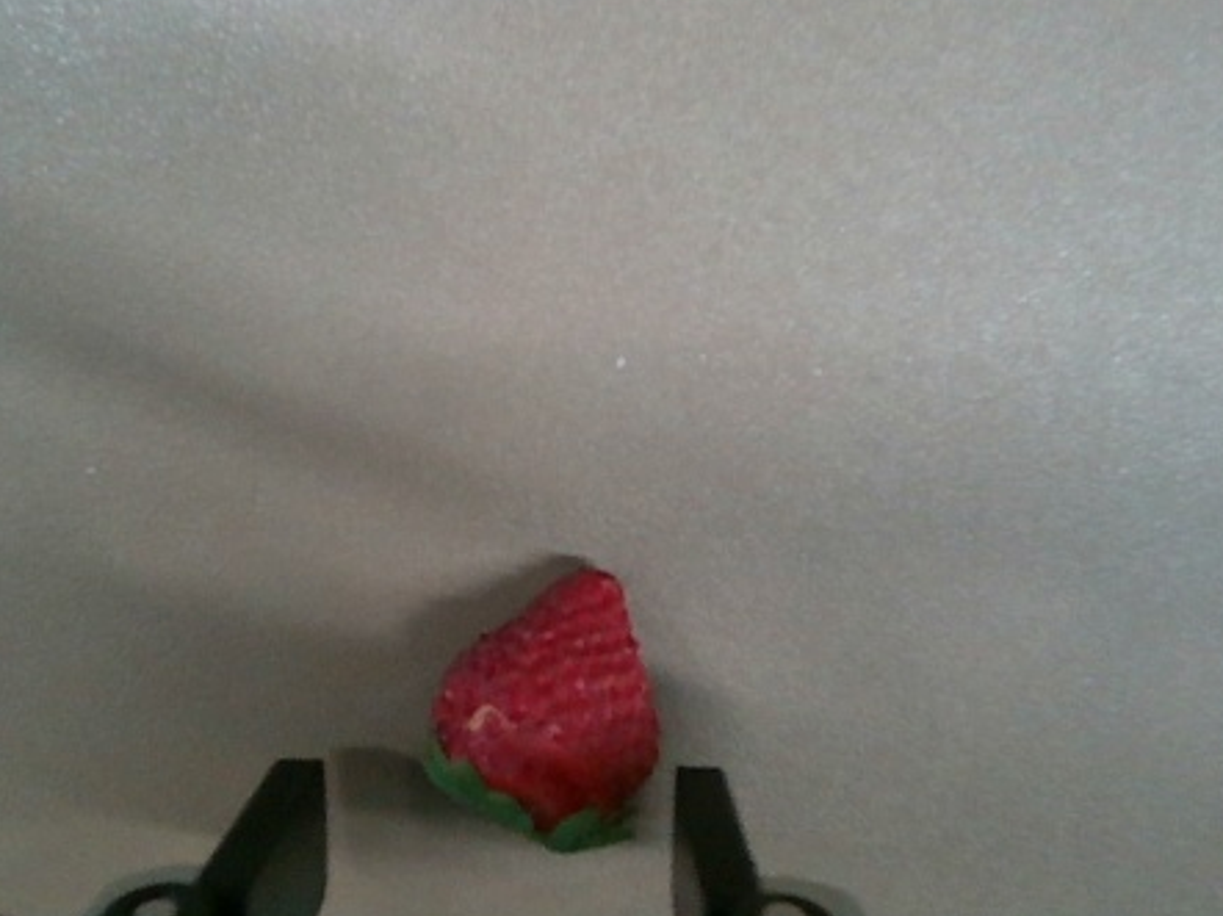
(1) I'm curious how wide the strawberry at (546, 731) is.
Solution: Around 3.1 centimetres
